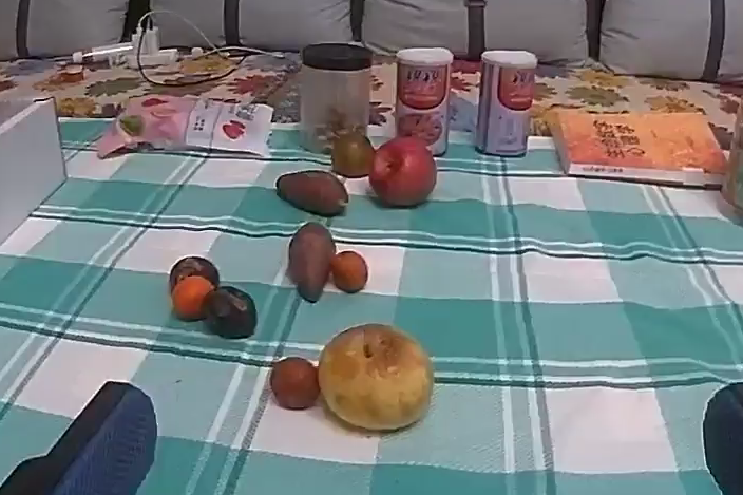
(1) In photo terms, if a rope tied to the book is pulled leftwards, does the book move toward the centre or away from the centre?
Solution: Toward the centre
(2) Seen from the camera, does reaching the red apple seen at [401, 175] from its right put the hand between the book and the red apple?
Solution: Yes
